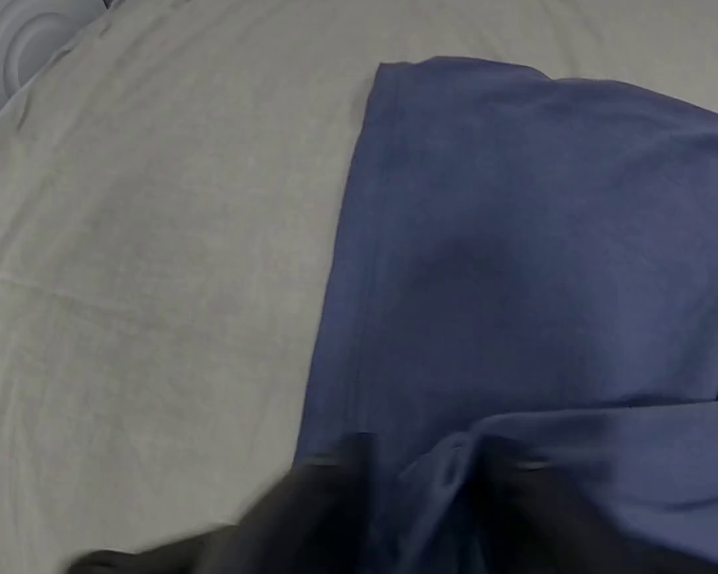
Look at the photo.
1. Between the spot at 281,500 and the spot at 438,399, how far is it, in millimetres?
Best guess: 75mm.
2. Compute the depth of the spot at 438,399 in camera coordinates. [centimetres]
It's roughly 14.2cm from the lens.
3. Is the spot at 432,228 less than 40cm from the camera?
yes
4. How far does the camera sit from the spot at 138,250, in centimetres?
That's 18.9cm.
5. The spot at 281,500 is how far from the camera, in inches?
That's 3.5in.
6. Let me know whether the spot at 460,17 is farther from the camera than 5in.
yes
